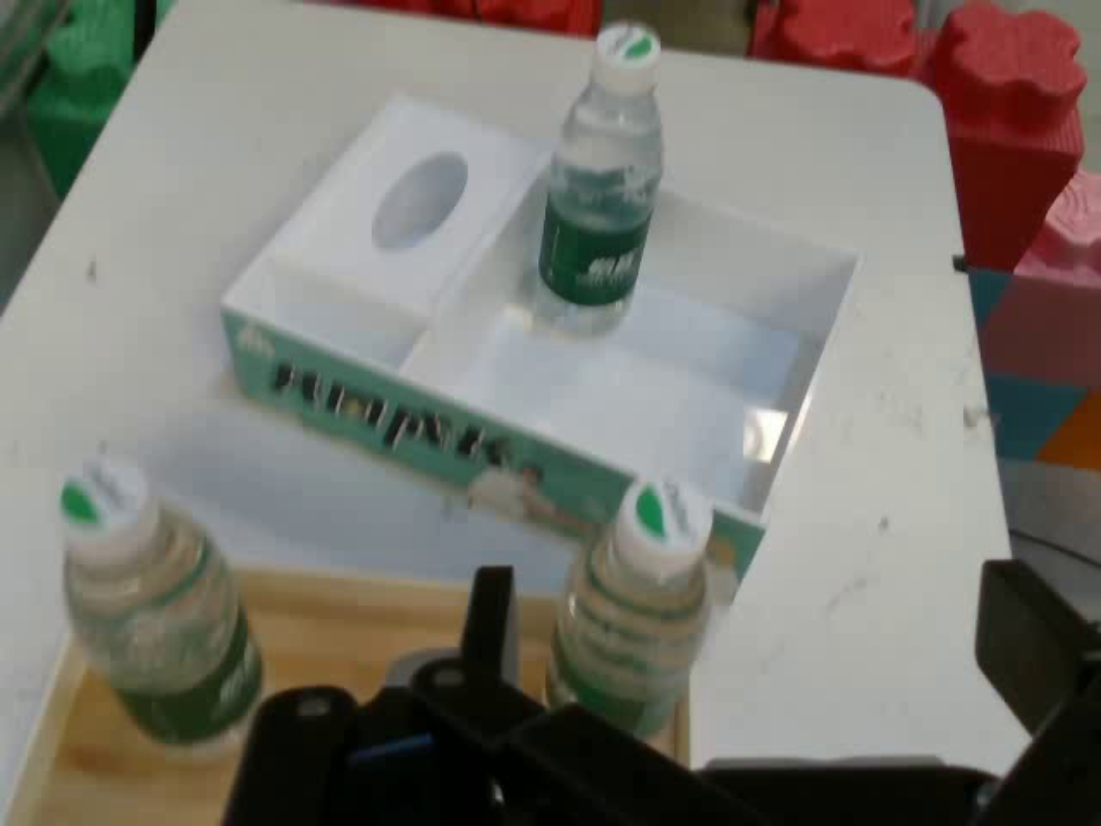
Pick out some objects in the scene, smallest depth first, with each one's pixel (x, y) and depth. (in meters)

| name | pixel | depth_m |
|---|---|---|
| clear plastic water bottle | [153, 604] | 0.370 |
| clear plastic water bottle | [633, 613] | 0.376 |
| wooden tray | [86, 764] | 0.482 |
| clear plastic water bottle | [606, 169] | 0.536 |
| white storage box | [391, 314] | 0.554 |
| red toy block | [1008, 86] | 0.906 |
| blue toy block | [988, 286] | 1.085 |
| pink toy block | [1045, 326] | 1.126 |
| blue toy block | [1026, 415] | 1.266 |

